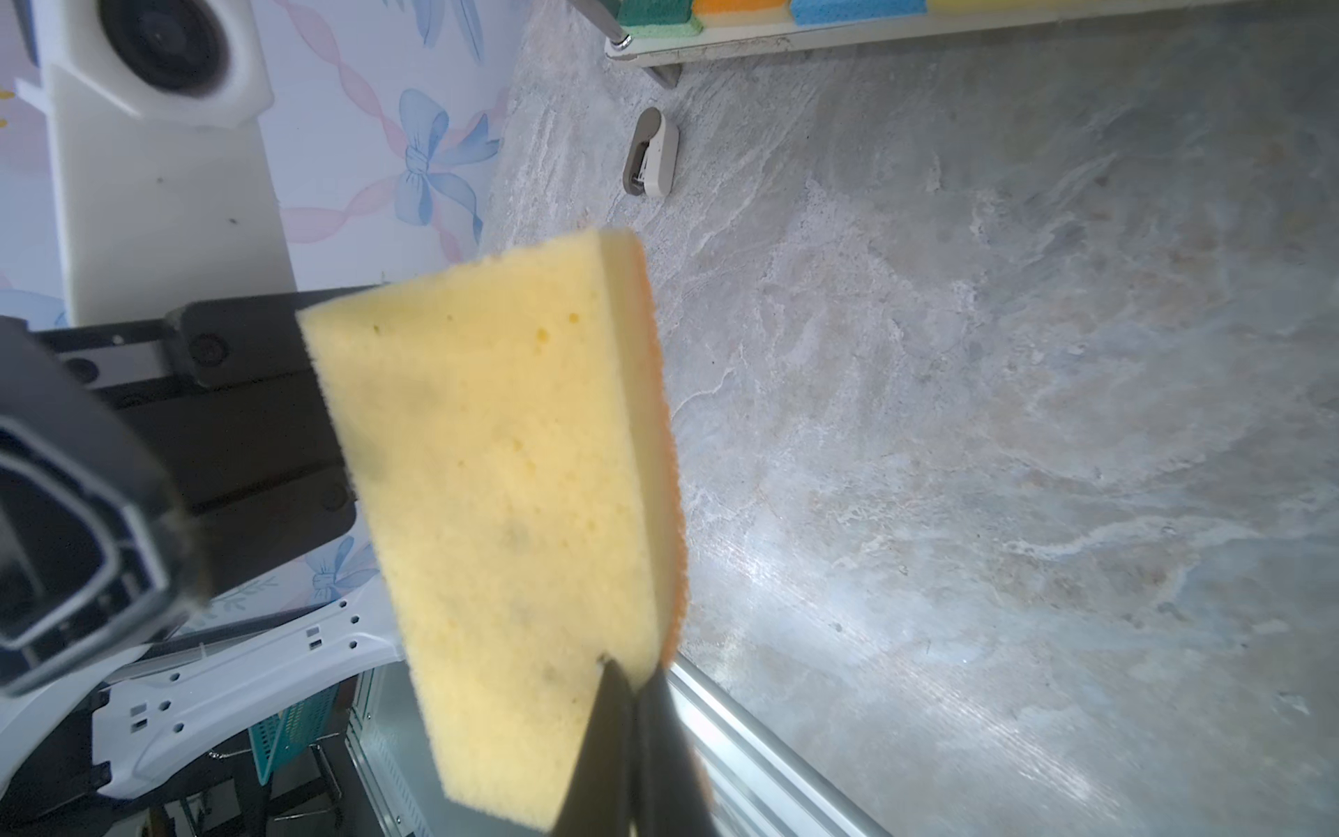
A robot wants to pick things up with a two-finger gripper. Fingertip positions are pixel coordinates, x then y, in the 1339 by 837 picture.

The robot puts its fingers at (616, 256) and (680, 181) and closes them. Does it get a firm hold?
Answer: No

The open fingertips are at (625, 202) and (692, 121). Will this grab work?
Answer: Yes

